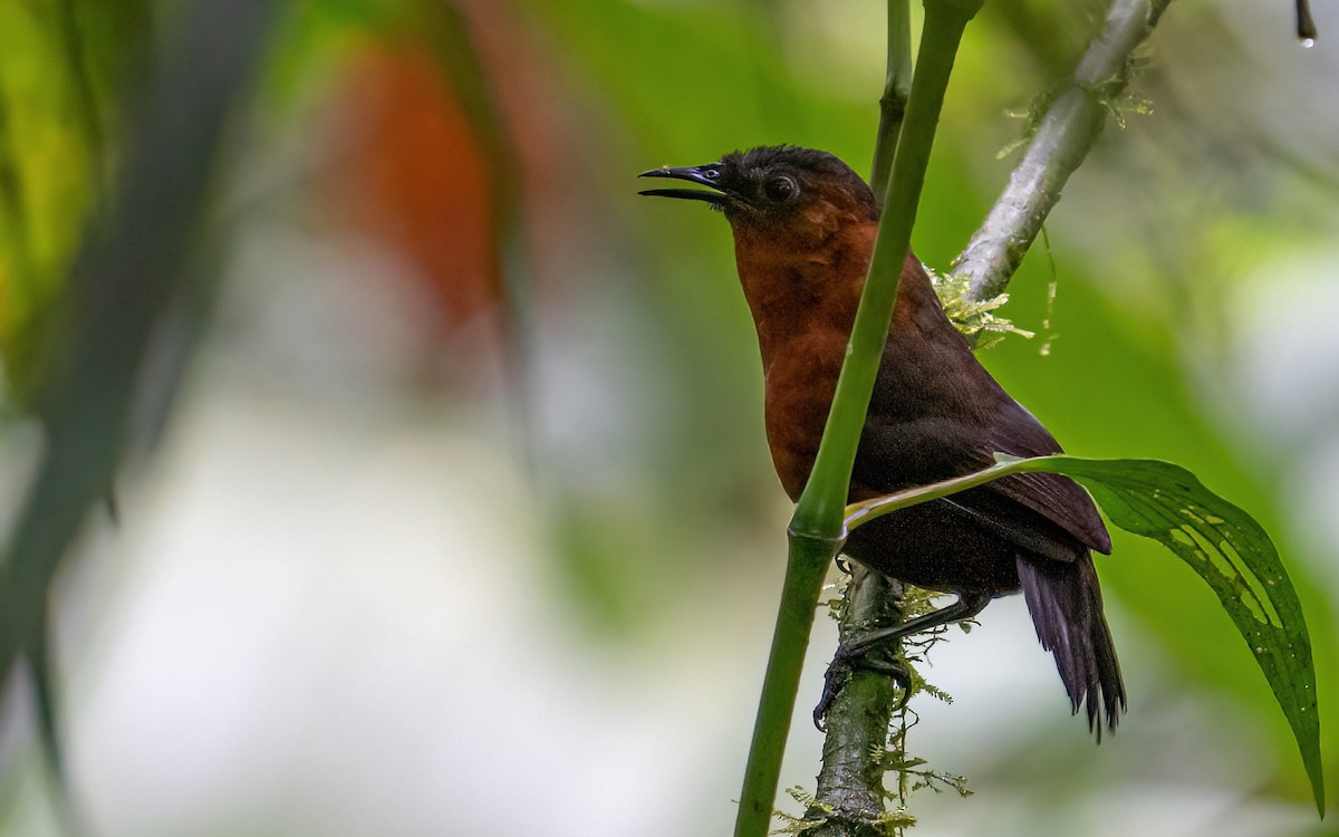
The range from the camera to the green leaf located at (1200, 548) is forty-six centimetres.
